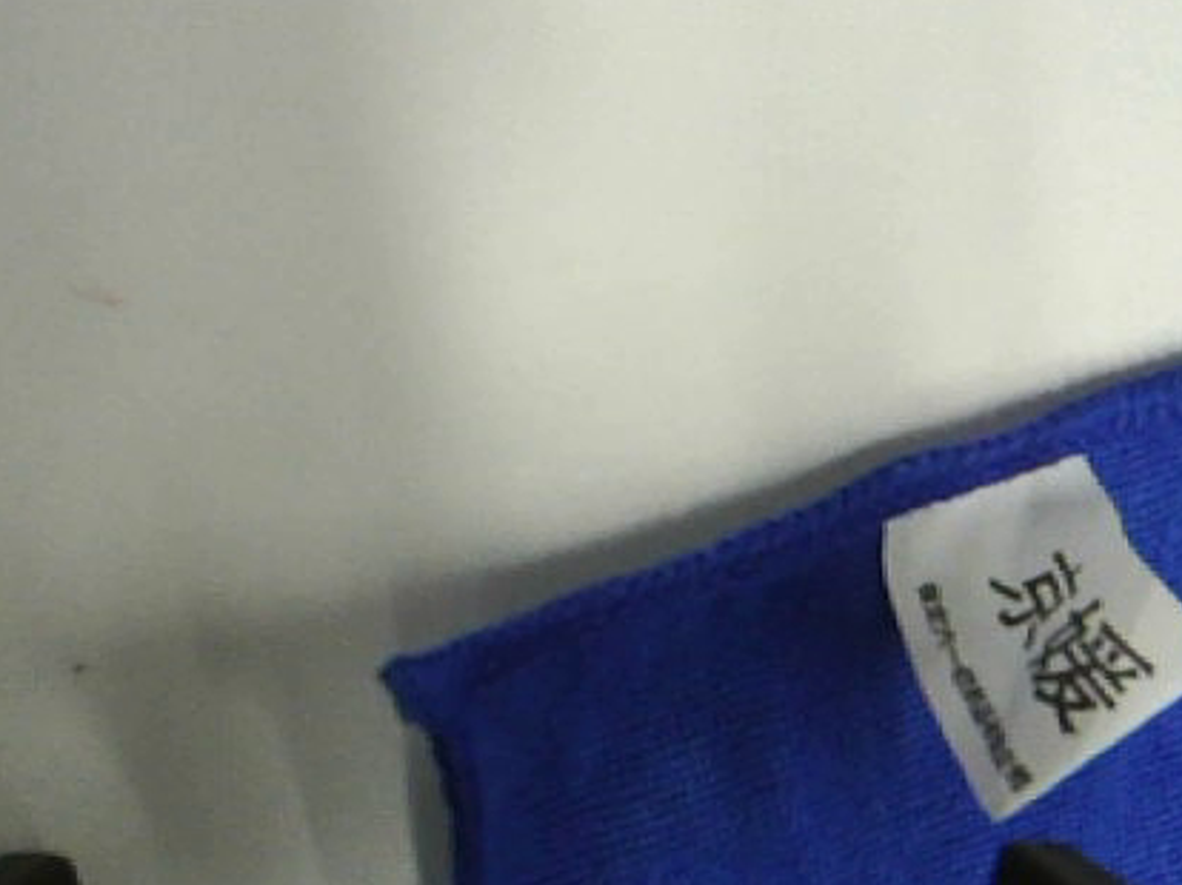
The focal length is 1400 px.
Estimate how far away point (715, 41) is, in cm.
13.9
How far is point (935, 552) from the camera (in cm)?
15.2
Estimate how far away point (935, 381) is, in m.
0.154
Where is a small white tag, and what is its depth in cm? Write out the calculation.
Position in the image: (1052, 643)
Opposite edges: (946, 503), (1114, 744)
Apparent size = √((1114 - 946)² + (744 - 503)²) = 294 px
Real size ≈ 3.1 cm
Distance = focal length × real size / apparent size = 1400 × 3.1 / 294 = 14.8 cm
